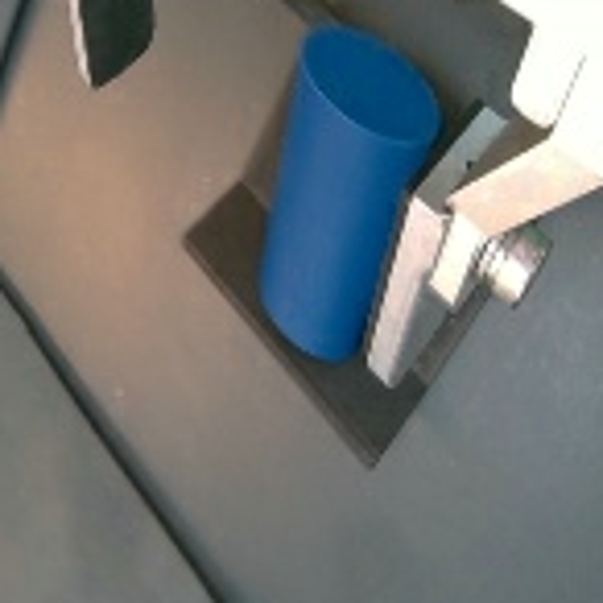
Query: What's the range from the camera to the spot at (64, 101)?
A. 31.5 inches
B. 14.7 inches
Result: B. 14.7 inches
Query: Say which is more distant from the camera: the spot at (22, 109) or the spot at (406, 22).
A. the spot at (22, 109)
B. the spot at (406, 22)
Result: A. the spot at (22, 109)
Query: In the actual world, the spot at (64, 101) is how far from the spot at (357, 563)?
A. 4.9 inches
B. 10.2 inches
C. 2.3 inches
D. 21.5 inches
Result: B. 10.2 inches
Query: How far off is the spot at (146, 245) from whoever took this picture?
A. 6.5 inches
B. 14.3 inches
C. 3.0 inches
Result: B. 14.3 inches
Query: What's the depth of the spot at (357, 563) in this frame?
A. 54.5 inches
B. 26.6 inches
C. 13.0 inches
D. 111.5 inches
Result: C. 13.0 inches
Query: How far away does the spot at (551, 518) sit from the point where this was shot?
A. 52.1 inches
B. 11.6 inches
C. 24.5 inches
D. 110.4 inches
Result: B. 11.6 inches
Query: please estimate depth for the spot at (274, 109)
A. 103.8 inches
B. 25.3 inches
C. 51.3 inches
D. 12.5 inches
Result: D. 12.5 inches
